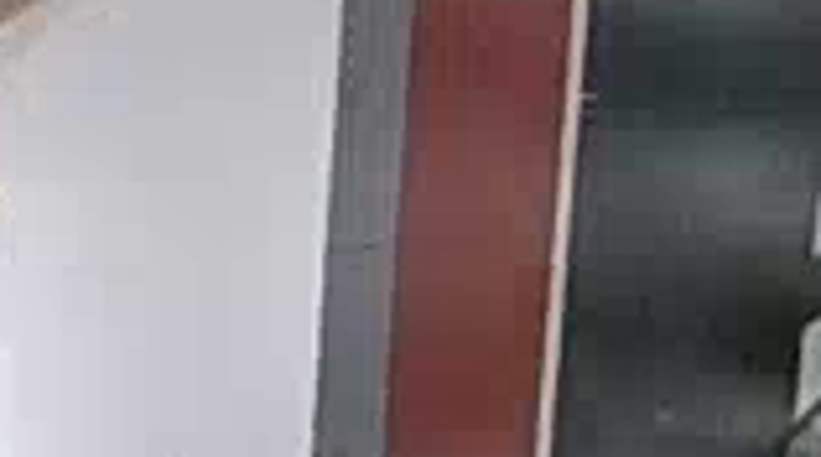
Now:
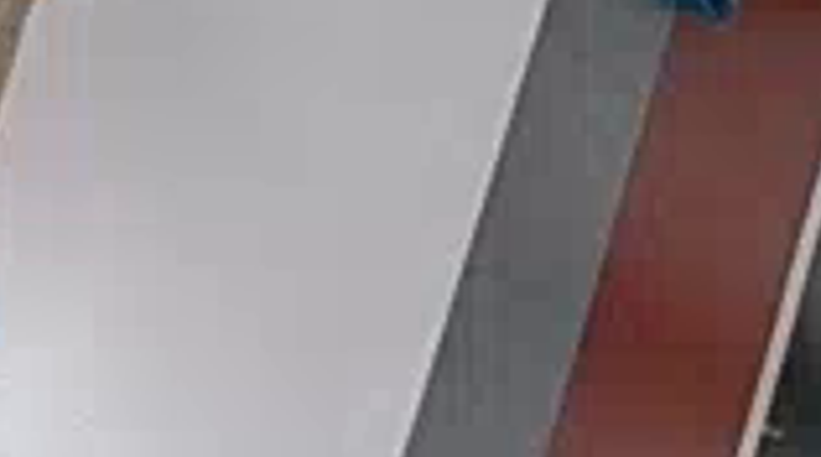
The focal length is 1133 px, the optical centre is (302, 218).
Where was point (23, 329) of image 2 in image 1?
[105, 86]
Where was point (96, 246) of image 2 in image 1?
[132, 23]
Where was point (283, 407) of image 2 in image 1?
[259, 108]
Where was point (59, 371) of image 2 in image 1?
[130, 108]
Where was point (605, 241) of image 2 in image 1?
out of view
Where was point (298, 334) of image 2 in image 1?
[258, 57]
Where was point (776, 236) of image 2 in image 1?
out of view
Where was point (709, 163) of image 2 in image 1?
out of view
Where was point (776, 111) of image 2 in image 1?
out of view
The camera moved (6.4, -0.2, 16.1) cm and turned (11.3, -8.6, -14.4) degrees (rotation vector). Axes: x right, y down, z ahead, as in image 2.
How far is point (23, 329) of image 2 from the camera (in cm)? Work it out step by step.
Match in image 1: (105, 86)
Lens distortion: small
Without the rotation = (105, 86) rotated by (-11.3, 8.6, 14.4) degrees = (287, 286)
Shift in x = 287 - 23 = 264 px
Pixels from centre = 287 - 302 = -15 px
Depth = (focal length * move right - pixels from centre * move ahead) / shift = (1133 * 6.4 - (-15) * 16.1) / 264 = (7251.2 - (-241.5)) / 264 = 7492.7 / 264 = 28.4 cm
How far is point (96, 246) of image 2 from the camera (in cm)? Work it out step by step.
Match in image 1: (132, 23)
Lens distortion: small
Without the rotation = (132, 23) rotated by (-11.3, 8.6, 14.4) degrees = (328, 233)
Shift in x = 328 - 96 = 232 px
Pixels from centre = 328 - 302 = 26 px
Depth = (focal length * move right - pixels from centre * move ahead) / shift = (1133 * 6.4 - 26 * 16.1) / 232 = (7251.2 - 418.6) / 232 = 6832.6 / 232 = 29.5 cm
